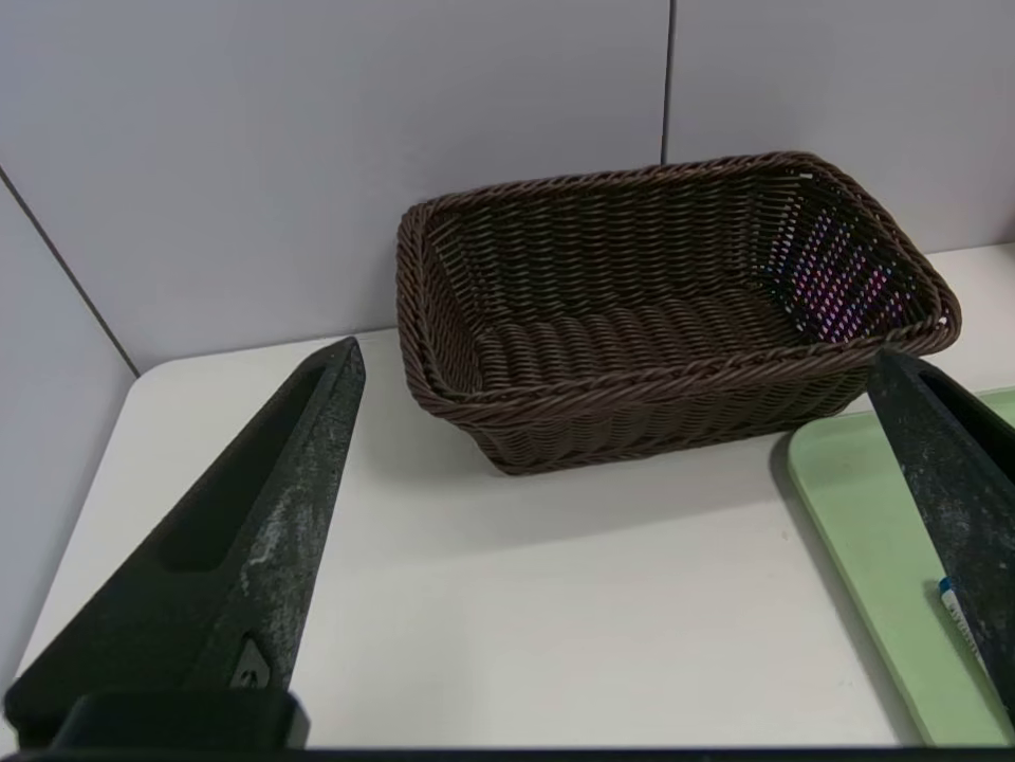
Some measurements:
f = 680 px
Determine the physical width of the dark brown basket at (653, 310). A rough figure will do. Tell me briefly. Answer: It's about 19 centimetres across.
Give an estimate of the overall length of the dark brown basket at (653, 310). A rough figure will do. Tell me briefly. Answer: Roughly 30 centimetres at its longest.
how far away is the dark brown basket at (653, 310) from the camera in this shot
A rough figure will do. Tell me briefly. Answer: 51 centimetres.
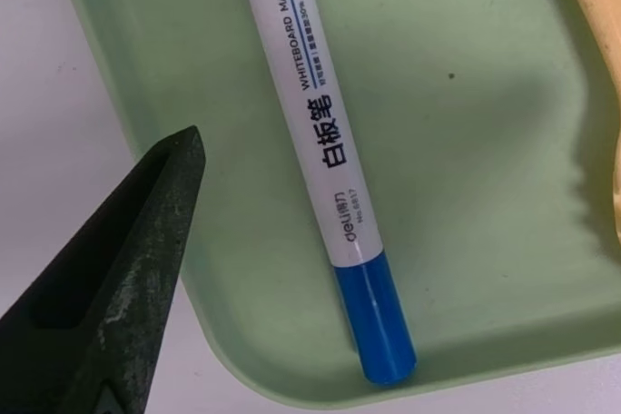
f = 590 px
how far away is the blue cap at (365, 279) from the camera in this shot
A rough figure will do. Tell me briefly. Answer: 16 centimetres.
